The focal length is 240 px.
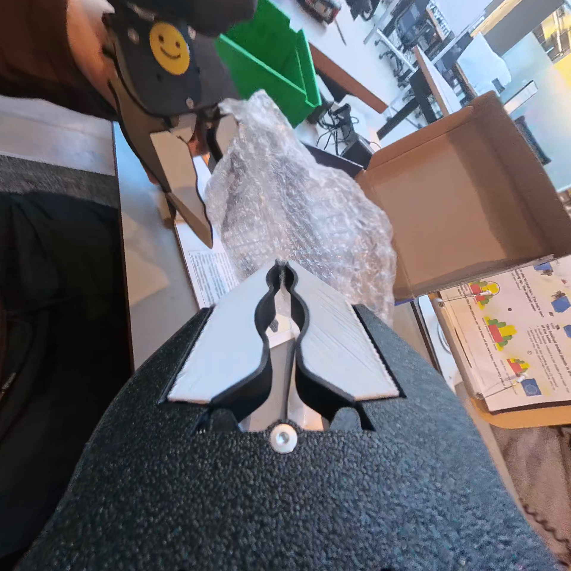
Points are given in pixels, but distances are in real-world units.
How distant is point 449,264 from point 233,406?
53.2 centimetres

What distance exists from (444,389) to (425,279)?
1.591 feet

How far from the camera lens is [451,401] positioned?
63 millimetres

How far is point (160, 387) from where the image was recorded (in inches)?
2.59

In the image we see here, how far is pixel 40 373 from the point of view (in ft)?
0.829

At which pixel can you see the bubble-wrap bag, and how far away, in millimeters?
(296, 213), 140 millimeters

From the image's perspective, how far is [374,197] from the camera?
1.787ft

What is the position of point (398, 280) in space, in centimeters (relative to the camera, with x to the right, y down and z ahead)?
(24.1, -1.1, 50.8)

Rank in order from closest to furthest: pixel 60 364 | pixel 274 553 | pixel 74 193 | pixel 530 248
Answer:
pixel 274 553 < pixel 60 364 < pixel 530 248 < pixel 74 193

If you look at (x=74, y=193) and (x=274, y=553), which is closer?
(x=274, y=553)

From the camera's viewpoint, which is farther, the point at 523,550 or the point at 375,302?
the point at 375,302

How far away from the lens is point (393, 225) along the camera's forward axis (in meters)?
0.522

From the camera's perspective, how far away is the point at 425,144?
510 millimetres

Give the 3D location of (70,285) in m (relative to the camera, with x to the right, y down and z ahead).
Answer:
(-0.267, 0.001, 0.297)

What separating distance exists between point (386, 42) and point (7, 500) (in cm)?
365.7

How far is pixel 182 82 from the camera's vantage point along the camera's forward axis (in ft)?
0.563

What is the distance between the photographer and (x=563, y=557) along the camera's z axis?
6.440ft

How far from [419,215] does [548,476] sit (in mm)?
3539
